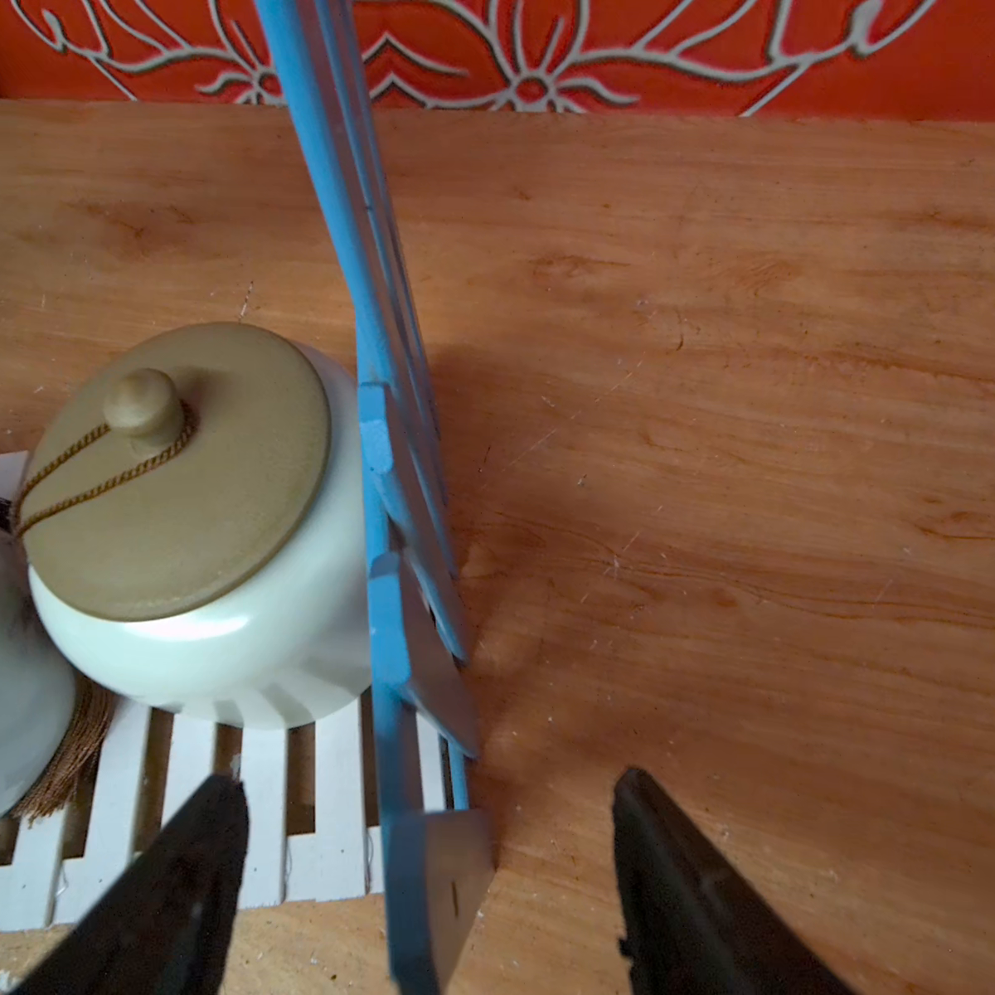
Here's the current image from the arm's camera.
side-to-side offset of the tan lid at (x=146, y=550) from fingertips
8.0 cm left
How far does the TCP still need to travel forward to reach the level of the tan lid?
6.9 cm
